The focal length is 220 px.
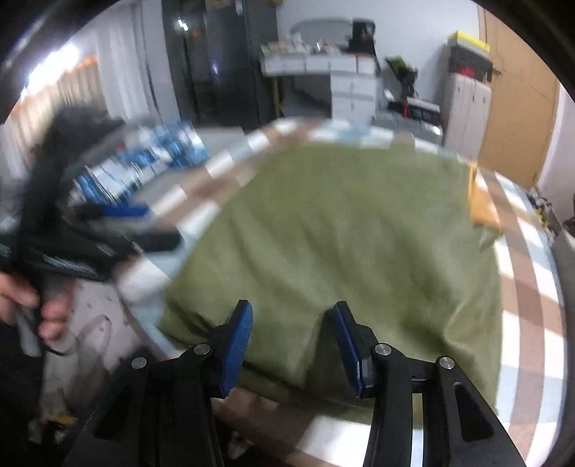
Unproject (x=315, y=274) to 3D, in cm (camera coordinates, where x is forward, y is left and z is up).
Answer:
(12.6, -1.2, -1.6)

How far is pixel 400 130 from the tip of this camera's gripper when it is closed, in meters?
1.30

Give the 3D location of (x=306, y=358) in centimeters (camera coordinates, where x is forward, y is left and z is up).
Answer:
(10.1, -0.6, -5.6)

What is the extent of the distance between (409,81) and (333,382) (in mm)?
1838

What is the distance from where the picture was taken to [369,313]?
11.0cm

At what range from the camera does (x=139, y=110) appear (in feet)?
6.49

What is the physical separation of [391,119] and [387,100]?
20.7 cm

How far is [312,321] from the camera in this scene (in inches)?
4.40

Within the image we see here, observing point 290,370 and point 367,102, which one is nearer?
point 290,370

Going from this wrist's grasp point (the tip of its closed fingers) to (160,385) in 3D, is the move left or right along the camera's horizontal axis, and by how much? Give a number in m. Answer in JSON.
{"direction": "left", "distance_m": 0.050}

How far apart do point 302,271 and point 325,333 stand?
3.9 cm

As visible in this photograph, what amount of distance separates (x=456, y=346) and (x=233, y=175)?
33.5 centimetres

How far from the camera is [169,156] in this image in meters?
0.29

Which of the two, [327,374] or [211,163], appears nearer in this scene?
[327,374]

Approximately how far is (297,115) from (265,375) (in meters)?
1.90

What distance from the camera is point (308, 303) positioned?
11.7 centimetres

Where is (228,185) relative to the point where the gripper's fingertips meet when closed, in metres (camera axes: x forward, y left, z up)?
(0.168, 0.096, 0.124)

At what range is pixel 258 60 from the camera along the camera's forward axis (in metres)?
1.32

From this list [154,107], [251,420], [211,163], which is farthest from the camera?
[154,107]

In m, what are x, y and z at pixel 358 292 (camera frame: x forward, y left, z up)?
(0.117, -0.035, -0.025)

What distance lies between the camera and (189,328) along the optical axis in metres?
0.12

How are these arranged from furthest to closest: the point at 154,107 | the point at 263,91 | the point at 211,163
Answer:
the point at 154,107 > the point at 263,91 > the point at 211,163

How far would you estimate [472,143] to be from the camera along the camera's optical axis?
3.137 ft

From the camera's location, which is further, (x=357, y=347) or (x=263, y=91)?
(x=263, y=91)

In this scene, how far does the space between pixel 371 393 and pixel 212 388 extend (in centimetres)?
5.5

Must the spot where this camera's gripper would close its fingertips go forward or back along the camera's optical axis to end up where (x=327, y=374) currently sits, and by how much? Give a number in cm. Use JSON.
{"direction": "back", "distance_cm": 3.3}

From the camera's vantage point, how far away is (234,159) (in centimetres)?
35.8
